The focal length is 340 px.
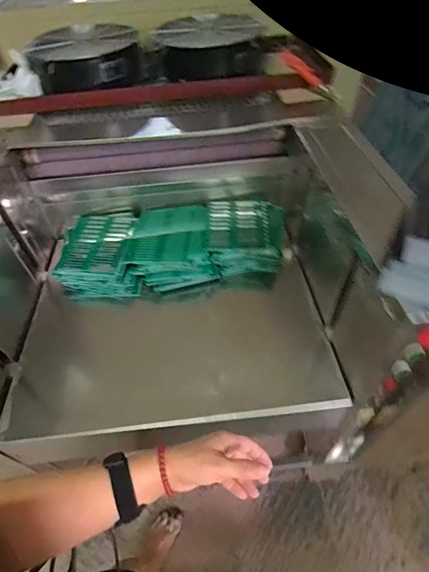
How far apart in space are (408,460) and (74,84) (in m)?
1.599

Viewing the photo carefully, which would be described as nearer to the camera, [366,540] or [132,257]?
[132,257]

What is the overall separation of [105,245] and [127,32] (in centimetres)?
63.9

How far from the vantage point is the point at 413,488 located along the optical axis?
3.671ft

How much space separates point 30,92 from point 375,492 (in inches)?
64.49

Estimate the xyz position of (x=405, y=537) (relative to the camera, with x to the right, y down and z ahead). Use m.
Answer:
(0.600, 0.788, 1.051)

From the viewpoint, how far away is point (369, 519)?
108.2cm

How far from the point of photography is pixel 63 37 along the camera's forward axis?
3.201 feet

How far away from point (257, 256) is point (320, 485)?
2.807 ft

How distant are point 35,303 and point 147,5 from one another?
1.028m

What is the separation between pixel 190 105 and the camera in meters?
1.051

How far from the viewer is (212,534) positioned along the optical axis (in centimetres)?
109.9

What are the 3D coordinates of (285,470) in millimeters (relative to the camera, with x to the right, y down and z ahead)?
(252, 653, 1186)

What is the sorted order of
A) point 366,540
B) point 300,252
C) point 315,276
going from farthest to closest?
1. point 366,540
2. point 300,252
3. point 315,276

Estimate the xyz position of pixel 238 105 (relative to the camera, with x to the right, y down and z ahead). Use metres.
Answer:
(0.076, -0.575, 1.068)

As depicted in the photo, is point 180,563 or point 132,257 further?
point 180,563

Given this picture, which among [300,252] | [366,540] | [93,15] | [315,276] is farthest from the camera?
[93,15]

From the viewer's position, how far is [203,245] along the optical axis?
862 mm

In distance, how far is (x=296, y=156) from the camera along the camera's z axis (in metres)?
0.905

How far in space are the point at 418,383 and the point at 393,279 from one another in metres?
1.058

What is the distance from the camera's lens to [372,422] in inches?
32.65

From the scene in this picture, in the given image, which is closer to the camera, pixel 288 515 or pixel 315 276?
pixel 315 276

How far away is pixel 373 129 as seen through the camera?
229.7cm
